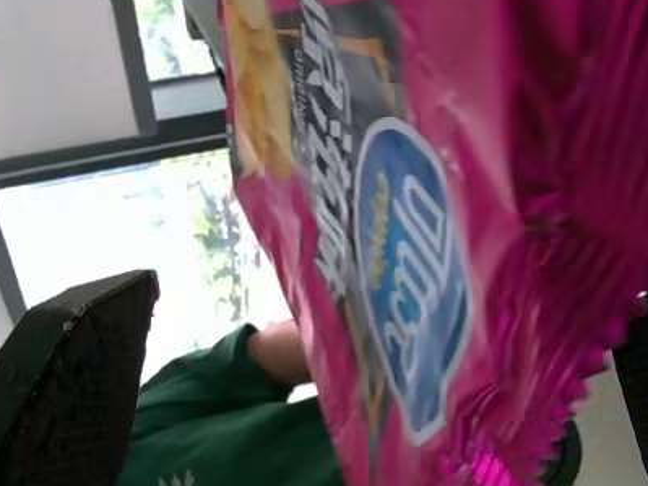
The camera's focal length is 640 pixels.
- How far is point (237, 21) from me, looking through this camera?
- 15.7 cm.
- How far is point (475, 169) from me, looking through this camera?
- 6.7 cm.
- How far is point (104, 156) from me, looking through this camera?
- 83.7 cm.
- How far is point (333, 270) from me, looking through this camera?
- 13.5 cm.
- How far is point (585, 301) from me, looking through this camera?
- 6.9 cm.
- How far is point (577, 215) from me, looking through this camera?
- 6.4 cm.
